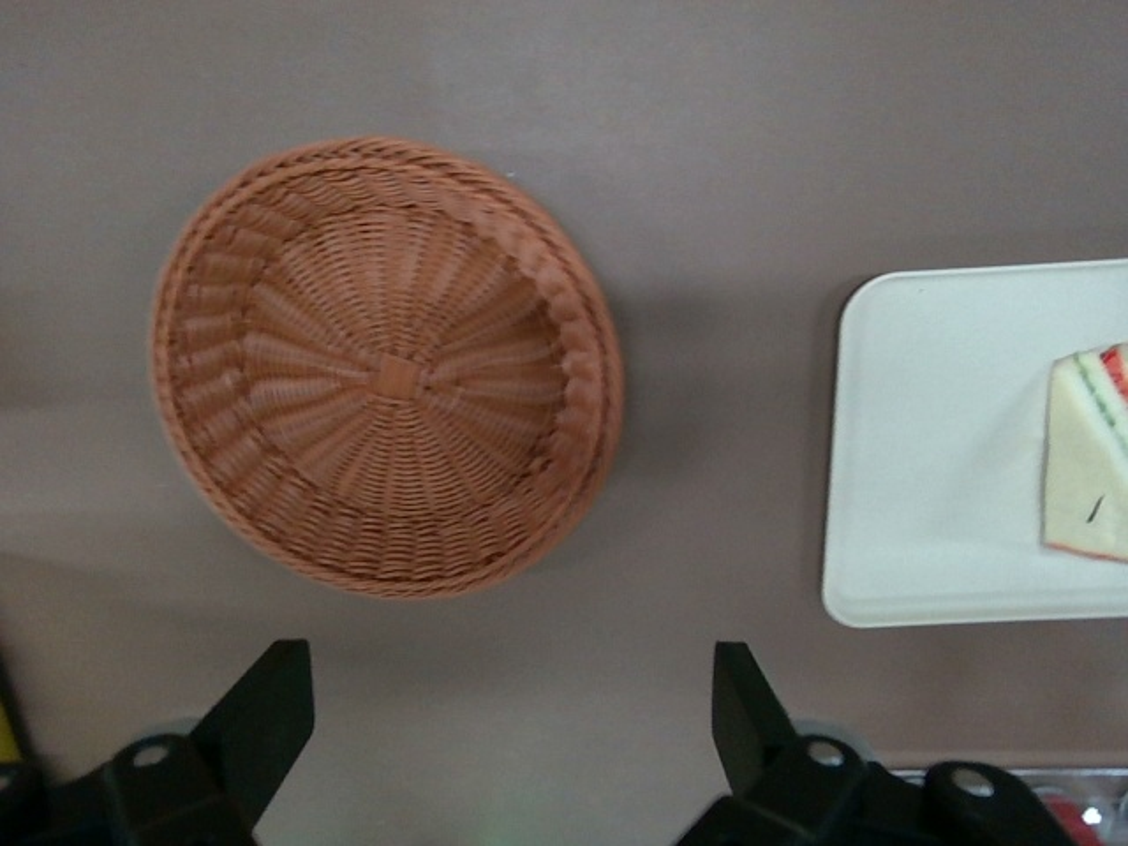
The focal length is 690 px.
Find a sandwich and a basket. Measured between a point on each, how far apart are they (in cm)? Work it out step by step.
Sandwich: pixel (1083, 466), depth: about 46.2 cm
Basket: pixel (383, 367), depth: about 45.8 cm
Gap across the image: about 47.9 cm
Depth gap = 46.2 - 45.8 = 0.4 cm
Straight-line distance = sqrt(gap across the image^2 + depth gap^2) = sqrt(47.9^2 + 0.4^2) = 47.9 cm
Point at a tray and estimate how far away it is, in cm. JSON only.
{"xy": [935, 459], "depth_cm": 48.1}
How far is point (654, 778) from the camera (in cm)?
58.8
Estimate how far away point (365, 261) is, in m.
0.435
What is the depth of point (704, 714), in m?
0.563
